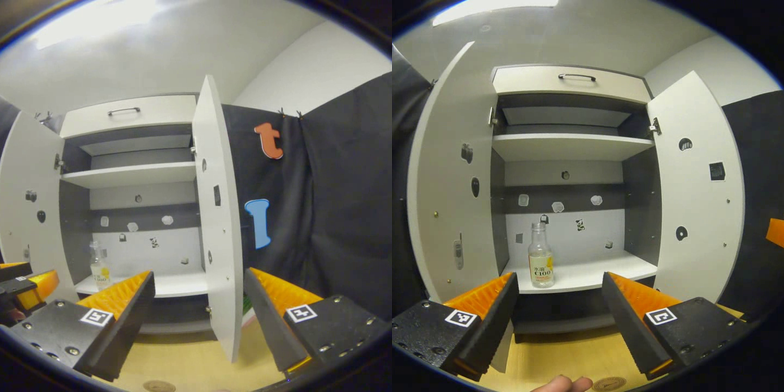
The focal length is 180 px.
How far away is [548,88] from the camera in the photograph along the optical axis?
1.314 ft

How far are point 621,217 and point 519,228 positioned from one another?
412mm

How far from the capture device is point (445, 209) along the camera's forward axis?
0.509 feet

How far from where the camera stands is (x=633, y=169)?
644mm

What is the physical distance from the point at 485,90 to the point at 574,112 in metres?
0.352

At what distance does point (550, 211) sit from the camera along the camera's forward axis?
64.0 cm

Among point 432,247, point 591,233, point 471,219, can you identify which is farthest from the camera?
point 591,233

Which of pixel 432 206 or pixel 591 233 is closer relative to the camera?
pixel 432 206

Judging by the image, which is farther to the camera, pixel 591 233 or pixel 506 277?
pixel 591 233

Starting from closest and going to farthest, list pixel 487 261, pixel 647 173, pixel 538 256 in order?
1. pixel 487 261
2. pixel 538 256
3. pixel 647 173

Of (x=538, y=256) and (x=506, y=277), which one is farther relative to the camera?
(x=538, y=256)

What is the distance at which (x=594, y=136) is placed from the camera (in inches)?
17.88

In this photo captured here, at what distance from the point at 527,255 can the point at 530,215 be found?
179 mm

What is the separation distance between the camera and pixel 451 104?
142 mm

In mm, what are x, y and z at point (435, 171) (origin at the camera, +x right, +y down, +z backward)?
(-163, -33, -134)

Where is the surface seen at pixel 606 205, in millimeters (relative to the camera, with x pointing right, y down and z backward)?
(74, 43, -696)

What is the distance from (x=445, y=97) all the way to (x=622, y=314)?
298 millimetres

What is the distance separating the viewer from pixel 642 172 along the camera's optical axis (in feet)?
1.912

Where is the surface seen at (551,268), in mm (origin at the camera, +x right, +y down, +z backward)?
(-87, 210, -402)

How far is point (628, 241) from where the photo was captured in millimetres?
680

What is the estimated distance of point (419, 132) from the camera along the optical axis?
0.328 ft

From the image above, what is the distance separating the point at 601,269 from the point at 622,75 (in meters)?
0.749

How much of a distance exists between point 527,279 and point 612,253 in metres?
0.376
